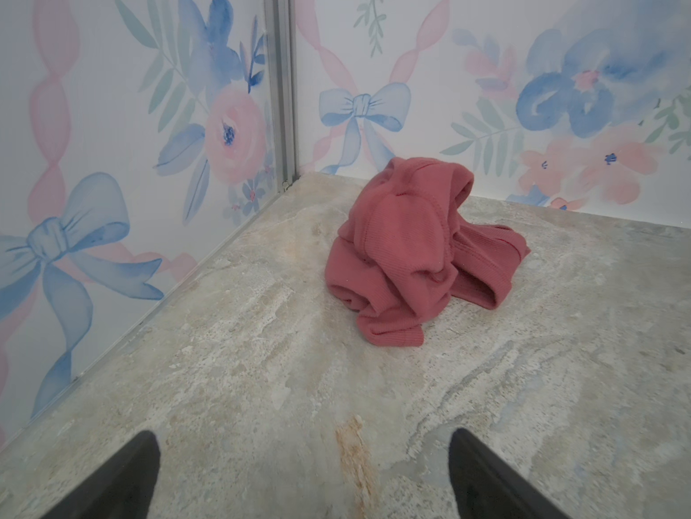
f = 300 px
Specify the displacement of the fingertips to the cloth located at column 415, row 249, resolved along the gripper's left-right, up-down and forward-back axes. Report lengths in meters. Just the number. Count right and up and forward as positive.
(0.081, 0.007, 0.133)
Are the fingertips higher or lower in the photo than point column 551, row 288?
lower
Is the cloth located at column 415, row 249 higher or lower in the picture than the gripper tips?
higher
